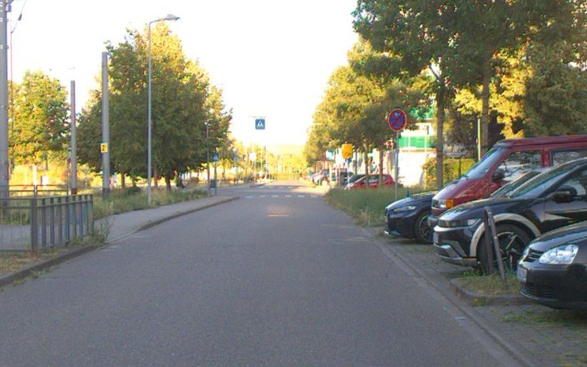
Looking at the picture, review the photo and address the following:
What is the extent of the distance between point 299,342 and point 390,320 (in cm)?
195

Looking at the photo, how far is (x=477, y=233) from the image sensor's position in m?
15.6

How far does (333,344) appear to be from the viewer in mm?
10235

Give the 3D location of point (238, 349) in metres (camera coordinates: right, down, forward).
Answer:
(-0.47, 1.35, 9.88)

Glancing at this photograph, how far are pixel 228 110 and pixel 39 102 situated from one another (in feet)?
42.7

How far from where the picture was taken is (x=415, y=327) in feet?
37.2

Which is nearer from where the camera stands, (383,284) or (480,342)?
(480,342)

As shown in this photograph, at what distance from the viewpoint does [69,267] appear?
1884cm

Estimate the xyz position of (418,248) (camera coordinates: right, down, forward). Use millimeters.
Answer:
(2373, 1171, 21940)

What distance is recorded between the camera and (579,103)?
61210mm

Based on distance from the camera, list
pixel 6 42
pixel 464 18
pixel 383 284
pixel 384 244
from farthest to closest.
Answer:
pixel 6 42
pixel 464 18
pixel 384 244
pixel 383 284

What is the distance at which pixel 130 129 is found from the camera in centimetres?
6114

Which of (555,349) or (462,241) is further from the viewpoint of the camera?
(462,241)

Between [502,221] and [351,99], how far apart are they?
43.0 metres

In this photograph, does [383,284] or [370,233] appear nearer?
[383,284]

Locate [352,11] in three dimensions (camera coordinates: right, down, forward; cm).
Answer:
(184, -508, 3580)

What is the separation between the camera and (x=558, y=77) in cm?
5837

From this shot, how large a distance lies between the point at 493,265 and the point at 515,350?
478cm

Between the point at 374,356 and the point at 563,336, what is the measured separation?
194cm

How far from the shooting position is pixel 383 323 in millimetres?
11673

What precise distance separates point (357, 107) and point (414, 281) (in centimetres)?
4279

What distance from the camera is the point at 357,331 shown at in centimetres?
1116

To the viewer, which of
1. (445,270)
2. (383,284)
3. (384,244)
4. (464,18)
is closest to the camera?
(383,284)
